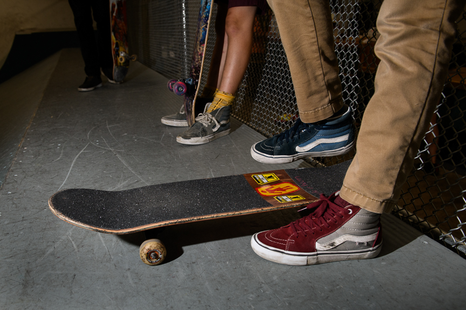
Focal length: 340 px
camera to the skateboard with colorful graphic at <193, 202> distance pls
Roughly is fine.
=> 0.74 m
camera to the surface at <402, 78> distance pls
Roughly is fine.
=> 0.60 m
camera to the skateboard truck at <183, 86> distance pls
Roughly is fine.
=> 1.32 m
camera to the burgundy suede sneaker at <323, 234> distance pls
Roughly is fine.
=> 0.69 m
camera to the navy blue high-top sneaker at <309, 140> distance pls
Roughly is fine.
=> 1.03 m
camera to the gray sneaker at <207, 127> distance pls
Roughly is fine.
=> 1.27 m
